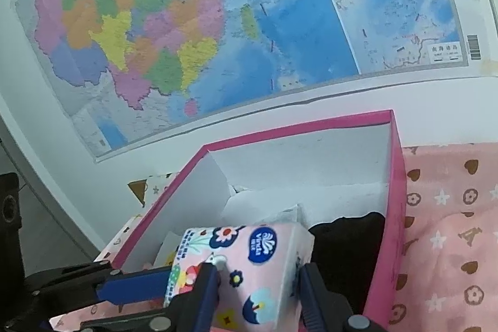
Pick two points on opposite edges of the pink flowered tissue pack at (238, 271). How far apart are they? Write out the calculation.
Real size ≈ 4.9 cm
Edge pixels: (228, 330), (247, 225)
Size in pixels = √((247 − 228)² + (330 − 225)²) = 107 px
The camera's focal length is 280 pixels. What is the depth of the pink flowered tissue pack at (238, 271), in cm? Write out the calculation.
Distance = focal length × real size ÷ size in pixels = 280 × 4.9 ÷ 107 = 12.8 cm
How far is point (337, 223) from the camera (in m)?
0.246
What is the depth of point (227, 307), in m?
0.117
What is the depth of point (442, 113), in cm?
25.6
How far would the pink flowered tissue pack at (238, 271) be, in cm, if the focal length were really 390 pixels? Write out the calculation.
Distance = focal length × real size ÷ size in pixels = 390 × 4.9 ÷ 107 = 17.9 cm
